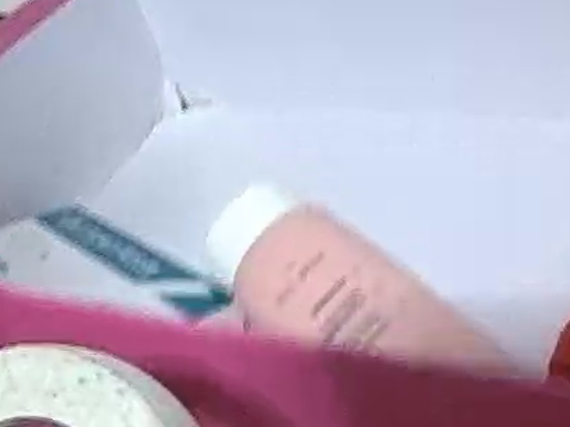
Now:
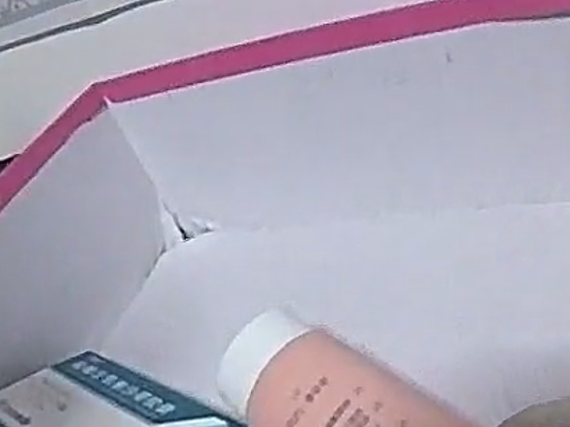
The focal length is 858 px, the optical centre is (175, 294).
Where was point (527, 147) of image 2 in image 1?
[548, 60]
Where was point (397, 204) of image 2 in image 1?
[407, 100]
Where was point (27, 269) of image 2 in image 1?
[21, 117]
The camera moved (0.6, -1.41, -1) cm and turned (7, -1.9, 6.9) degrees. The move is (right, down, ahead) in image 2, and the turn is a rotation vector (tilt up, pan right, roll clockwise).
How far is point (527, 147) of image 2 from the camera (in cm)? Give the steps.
Same point in image 1: (548, 60)
Lens distortion: too large to triangulate
Depth by eye ≈ 34.6 cm
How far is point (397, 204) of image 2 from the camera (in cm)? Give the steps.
Same point in image 1: (407, 100)
Lens distortion: too large to triangulate
Depth by eye ≈ 40.1 cm
